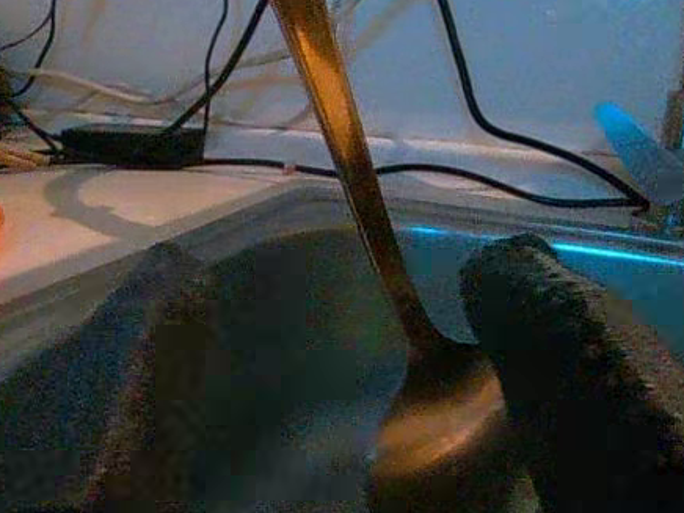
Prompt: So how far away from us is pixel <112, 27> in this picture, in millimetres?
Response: Around 589 mm.

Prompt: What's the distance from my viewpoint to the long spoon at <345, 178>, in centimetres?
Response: Somewhere near 10.5 cm.

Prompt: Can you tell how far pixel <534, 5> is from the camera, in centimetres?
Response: Estimated at 42.7 cm.

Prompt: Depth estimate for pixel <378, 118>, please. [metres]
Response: 0.512 m.

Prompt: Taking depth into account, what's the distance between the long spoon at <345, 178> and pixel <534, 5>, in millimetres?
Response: Looks like 382 mm.

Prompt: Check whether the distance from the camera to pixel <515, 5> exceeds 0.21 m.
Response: yes

